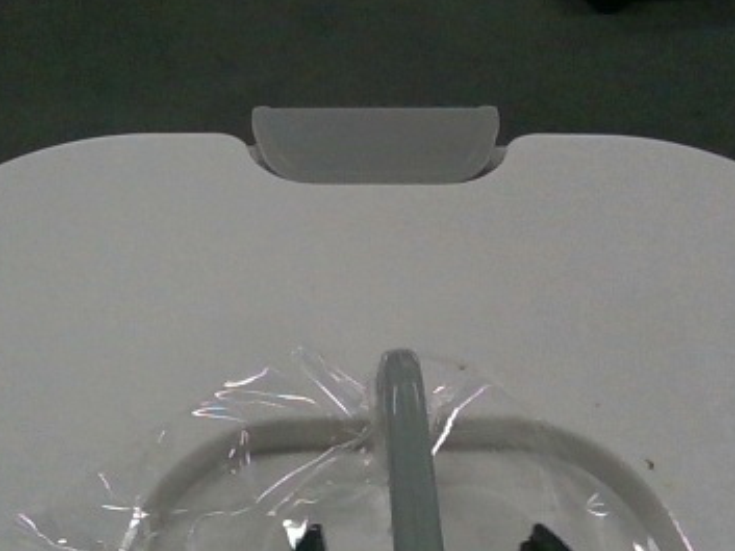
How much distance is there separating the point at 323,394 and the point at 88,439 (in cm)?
4.4

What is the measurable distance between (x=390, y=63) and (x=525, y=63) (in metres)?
0.103

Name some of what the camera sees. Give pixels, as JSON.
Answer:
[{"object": "clear handle", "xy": [404, 481]}]

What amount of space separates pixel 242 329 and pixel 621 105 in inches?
19.84

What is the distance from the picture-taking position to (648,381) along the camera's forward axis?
164 millimetres

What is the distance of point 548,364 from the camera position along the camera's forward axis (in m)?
0.167

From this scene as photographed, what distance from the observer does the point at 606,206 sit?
207mm

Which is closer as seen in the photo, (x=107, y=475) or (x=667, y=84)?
(x=107, y=475)

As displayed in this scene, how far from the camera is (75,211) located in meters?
0.201

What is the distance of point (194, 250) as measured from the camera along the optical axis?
191 millimetres

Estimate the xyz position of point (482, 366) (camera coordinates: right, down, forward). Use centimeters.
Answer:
(2.2, 1.8, 16.5)

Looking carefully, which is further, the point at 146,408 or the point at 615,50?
the point at 615,50

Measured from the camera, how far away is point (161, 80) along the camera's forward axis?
622mm

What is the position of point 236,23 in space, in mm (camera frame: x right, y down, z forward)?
(-107, -202, 698)

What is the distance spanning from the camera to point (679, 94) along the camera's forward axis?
2.055 feet

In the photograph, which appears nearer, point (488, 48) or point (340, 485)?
point (340, 485)

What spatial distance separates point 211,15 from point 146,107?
0.155 meters

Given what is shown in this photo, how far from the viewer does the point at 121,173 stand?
212mm
